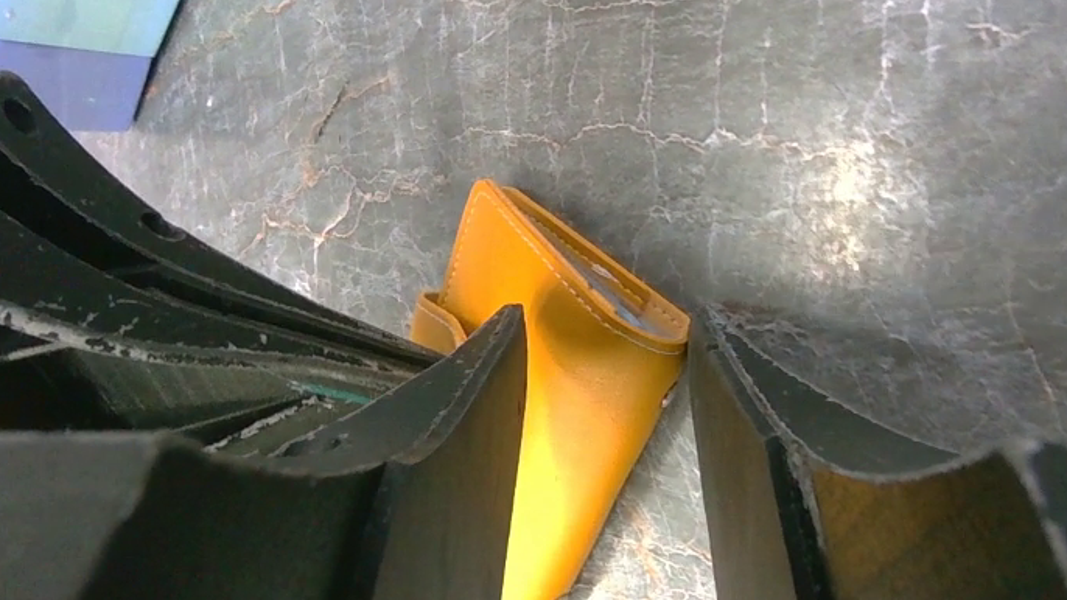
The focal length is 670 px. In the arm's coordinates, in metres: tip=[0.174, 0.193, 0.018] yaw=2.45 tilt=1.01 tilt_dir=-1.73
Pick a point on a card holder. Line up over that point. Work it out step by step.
Card holder: at (605, 328)
Going straight down, the gripper lands at: (606, 317)
Gap right in the image: about 0.004 m
Gap up in the image: about -0.002 m
Image right, in the arm's axes = (cos(yaw), sin(yaw)) = (cos(2.45), sin(2.45)) = (-0.770, 0.638)
Image up, in the arm's axes = (-sin(yaw), cos(yaw)) = (-0.638, -0.770)
Move = gap right * image right + gap up * image up = 0.004 * (-0.770, 0.638) + (-0.002) * (-0.638, -0.770) = (-0.002, 0.004) m
New position = tip + move = (0.174, 0.193) + (-0.002, 0.004) = (0.172, 0.197) m
Length of the move = sqrt((-0.002)^2 + 0.004^2) = 0.004 m
Lined up to begin with (within 0.02 m)? 0.004 < 0.02, so yes
